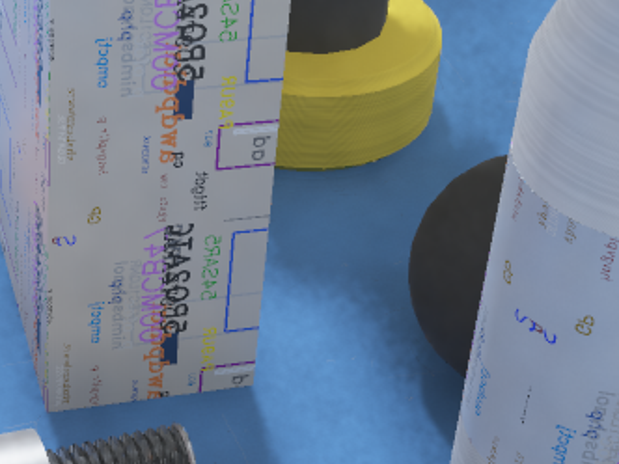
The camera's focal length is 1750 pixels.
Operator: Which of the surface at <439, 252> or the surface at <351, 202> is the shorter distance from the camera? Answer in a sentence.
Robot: The surface at <439, 252> sits closer.
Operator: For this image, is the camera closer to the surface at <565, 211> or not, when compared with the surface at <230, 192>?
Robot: Yes
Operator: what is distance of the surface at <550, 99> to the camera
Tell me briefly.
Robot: Somewhere near 14 inches.
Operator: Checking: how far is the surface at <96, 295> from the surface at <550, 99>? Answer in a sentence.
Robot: I get 6 inches.
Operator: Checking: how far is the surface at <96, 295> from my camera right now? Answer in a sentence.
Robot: Its depth is about 17 inches.
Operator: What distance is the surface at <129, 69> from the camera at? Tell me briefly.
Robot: Maybe 16 inches.
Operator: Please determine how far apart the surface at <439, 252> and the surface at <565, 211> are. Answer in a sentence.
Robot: It comes to 4 inches.
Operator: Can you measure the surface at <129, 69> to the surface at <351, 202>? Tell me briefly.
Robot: Estimated: 6 inches.
